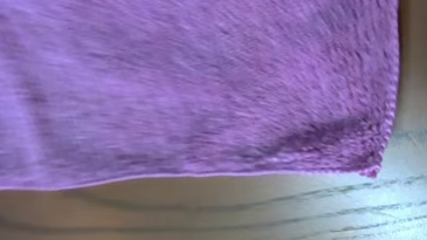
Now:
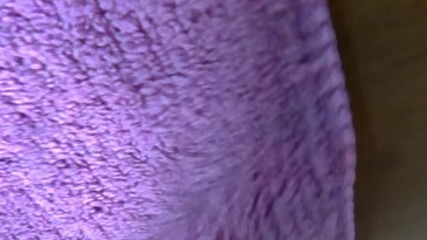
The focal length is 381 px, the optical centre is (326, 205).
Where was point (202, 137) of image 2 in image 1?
out of view
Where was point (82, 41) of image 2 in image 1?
out of view
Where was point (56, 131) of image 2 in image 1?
out of view
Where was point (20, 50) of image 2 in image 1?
out of view
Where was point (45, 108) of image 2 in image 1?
out of view
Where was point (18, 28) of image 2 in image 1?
out of view
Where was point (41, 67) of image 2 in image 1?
out of view
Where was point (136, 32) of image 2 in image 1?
out of view
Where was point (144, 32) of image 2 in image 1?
out of view
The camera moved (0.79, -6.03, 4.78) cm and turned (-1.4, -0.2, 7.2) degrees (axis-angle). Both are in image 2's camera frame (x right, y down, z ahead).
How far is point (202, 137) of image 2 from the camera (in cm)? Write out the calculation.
In image 1: out of view, so can't triangulate
Depth ≈ 7.4 cm
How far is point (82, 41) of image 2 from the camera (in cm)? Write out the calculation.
In image 1: out of view, so can't triangulate
Depth ≈ 6.6 cm
